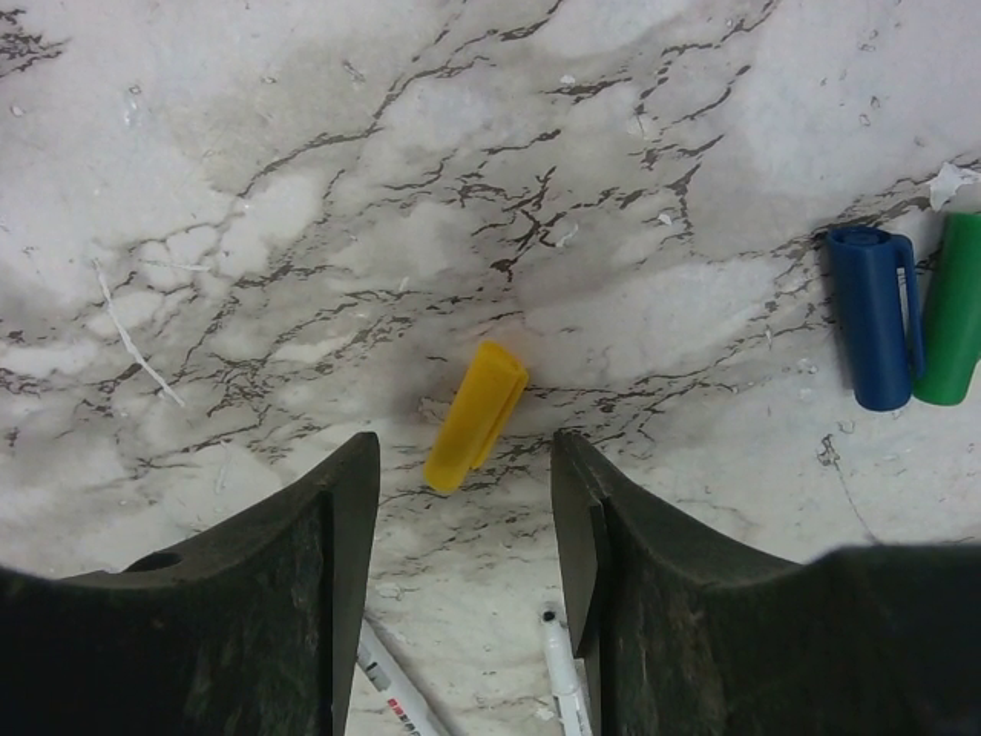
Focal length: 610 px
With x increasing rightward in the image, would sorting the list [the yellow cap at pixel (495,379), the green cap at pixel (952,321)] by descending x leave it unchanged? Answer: no
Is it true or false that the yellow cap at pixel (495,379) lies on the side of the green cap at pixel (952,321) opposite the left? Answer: false
